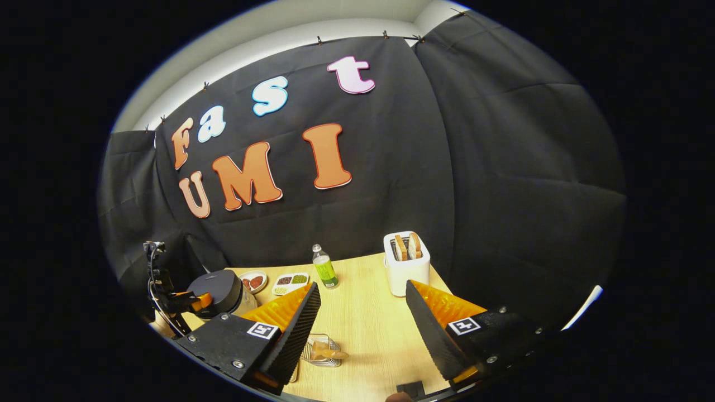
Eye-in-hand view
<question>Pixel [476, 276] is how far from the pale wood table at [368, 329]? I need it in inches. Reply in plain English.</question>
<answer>Around 25.1 inches, point to point.</answer>
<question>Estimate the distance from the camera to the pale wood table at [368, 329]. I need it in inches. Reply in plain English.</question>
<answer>Looks like 14.5 inches.</answer>
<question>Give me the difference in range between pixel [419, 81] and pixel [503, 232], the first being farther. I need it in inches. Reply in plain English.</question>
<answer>3.4 inches more distance.</answer>
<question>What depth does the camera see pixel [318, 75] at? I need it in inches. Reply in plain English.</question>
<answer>Maybe 23.8 inches.</answer>
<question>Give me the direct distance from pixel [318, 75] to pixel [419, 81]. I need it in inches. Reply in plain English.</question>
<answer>They're about 18.6 inches apart.</answer>
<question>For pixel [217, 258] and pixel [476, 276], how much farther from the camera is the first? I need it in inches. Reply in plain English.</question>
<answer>Around 11.0 inches deeper.</answer>
